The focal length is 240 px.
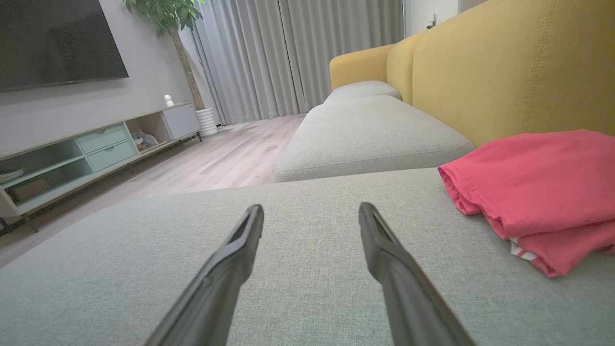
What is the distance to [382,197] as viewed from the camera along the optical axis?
0.329 m

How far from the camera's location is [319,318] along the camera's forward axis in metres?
0.188

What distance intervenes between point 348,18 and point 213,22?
1.895m

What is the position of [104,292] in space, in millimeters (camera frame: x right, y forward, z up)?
(-232, 260, -114)

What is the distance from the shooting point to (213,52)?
3.479 meters

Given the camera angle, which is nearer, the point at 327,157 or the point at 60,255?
the point at 60,255

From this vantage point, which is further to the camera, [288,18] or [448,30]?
[288,18]

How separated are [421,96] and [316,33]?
2.539 m

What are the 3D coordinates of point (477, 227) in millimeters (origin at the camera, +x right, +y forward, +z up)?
(178, 245, -36)

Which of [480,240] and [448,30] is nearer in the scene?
[480,240]

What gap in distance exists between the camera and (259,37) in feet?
10.712

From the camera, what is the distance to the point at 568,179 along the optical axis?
213 mm

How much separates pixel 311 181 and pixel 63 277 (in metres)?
0.393

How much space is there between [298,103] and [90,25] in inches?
94.69

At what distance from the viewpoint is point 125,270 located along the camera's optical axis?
28.8 centimetres

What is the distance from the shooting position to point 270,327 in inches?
7.46

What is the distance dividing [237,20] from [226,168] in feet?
8.601

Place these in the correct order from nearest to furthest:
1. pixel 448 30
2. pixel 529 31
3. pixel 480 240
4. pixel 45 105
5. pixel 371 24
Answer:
pixel 480 240 → pixel 529 31 → pixel 448 30 → pixel 45 105 → pixel 371 24

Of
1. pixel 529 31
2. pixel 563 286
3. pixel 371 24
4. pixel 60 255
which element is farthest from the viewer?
pixel 371 24

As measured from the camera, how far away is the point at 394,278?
0.235 feet

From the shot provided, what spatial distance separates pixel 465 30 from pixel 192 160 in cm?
222.0

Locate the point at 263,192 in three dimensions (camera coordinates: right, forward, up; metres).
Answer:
(-0.082, 0.428, -0.001)

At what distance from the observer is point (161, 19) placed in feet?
8.623
